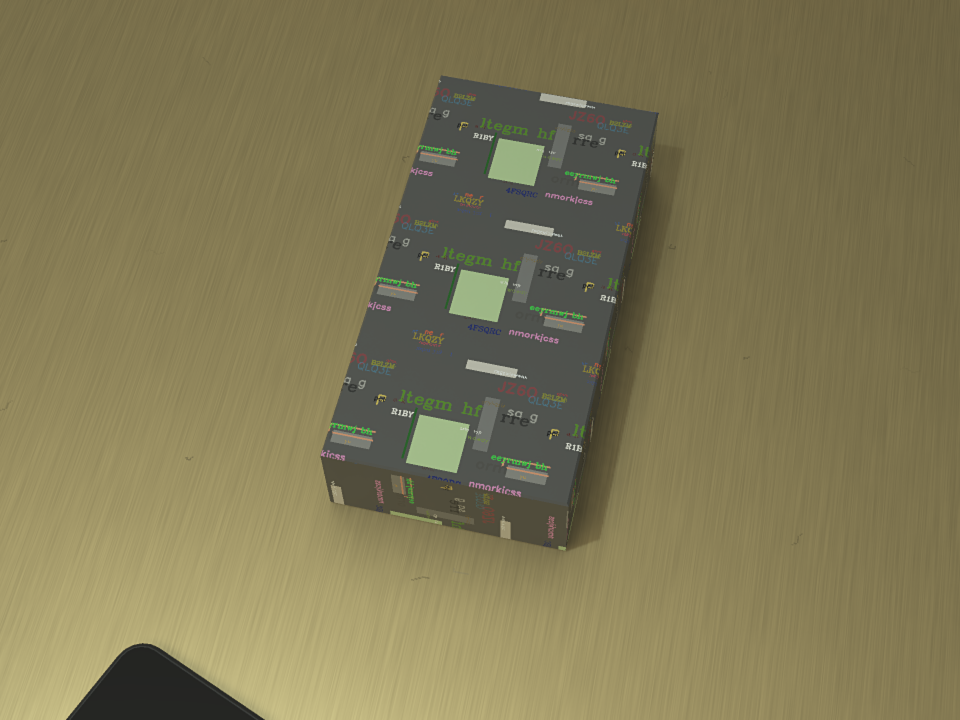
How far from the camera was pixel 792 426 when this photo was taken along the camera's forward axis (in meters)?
0.62

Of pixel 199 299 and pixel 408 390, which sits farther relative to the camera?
pixel 199 299

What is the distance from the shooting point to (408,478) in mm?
575

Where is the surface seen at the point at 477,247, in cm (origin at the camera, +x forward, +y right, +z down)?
(61.8, -0.1, -4.2)

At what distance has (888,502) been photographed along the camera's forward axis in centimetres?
60.5

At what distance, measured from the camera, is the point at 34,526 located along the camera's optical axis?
0.61 m

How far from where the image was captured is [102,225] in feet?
2.21

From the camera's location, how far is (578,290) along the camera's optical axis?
1.993 feet

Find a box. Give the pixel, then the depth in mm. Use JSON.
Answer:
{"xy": [494, 314], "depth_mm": 603}

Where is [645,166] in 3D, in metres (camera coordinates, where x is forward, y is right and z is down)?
(0.636, 0.064, -0.075)

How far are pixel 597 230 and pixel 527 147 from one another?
0.05 meters

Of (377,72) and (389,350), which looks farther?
(377,72)

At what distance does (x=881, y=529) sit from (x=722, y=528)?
0.189ft

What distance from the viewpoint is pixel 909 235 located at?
0.66 meters

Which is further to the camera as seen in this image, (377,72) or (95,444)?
(377,72)

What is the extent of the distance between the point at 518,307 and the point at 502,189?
5.4cm

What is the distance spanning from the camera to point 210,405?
63.0 centimetres

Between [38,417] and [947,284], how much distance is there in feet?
1.17
